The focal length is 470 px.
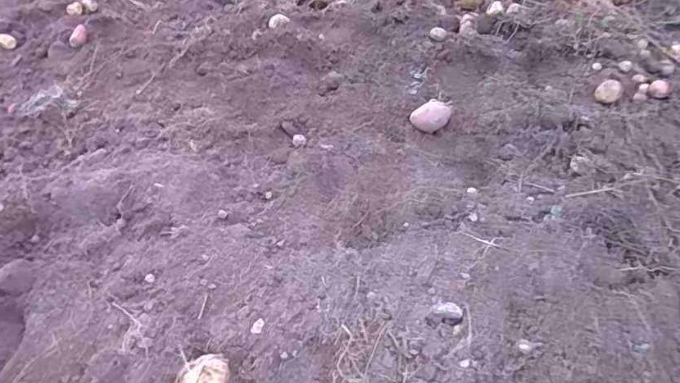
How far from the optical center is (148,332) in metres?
0.513

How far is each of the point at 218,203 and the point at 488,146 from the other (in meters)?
0.473

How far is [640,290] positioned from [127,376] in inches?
22.41

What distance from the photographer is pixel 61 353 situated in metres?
0.508

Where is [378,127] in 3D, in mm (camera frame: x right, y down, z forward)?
(74, -121, 899)

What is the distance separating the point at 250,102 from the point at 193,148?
178 mm

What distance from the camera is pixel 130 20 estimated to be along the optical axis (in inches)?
49.35

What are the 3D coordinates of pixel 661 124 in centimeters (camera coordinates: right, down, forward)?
(59.8, -12.5, 87.5)

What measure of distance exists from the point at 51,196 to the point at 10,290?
0.540 ft

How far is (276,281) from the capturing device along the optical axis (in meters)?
0.560

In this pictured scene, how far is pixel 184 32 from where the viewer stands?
117.4 centimetres

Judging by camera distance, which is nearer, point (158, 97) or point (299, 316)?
point (299, 316)

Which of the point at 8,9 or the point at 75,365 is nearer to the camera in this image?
the point at 75,365

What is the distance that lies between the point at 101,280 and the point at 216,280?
0.144 m

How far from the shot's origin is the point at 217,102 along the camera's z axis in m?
0.961

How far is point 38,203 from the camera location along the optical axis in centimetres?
67.1

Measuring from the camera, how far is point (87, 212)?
67.3 centimetres

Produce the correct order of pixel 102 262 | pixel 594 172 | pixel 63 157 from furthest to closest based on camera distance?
pixel 63 157 → pixel 594 172 → pixel 102 262

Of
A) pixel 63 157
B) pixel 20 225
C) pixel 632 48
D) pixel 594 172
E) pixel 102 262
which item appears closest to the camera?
pixel 102 262

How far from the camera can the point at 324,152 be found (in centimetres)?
82.9

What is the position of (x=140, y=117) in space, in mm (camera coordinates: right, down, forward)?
(-388, -143, 924)

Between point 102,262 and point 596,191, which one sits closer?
point 102,262

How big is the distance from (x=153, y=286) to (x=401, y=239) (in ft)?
1.134
